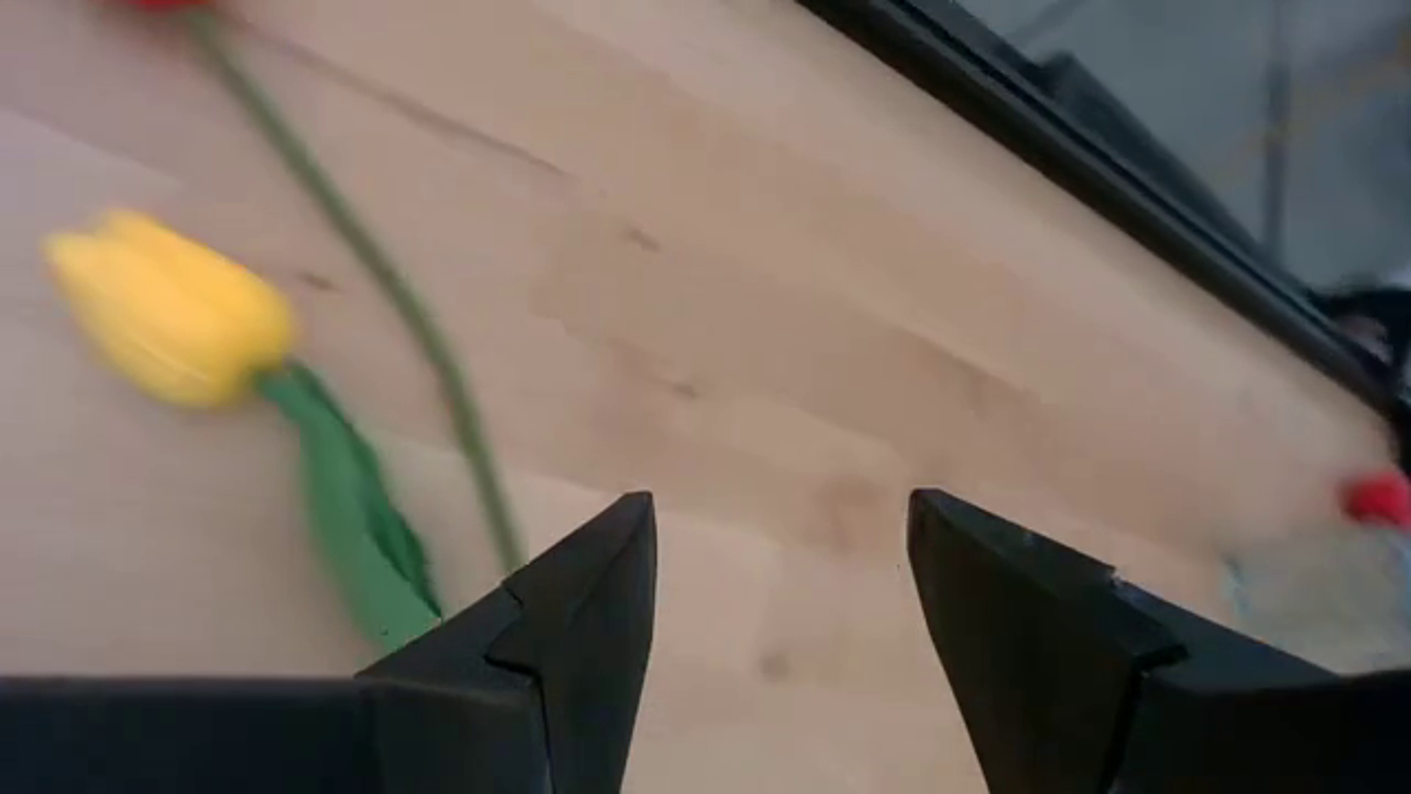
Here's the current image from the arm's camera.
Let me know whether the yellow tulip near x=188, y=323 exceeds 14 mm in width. Yes.
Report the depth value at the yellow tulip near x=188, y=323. 15.6 cm.
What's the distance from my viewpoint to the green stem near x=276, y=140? 18.9 cm.
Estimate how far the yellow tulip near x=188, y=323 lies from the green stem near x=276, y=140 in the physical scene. 6.3 cm.
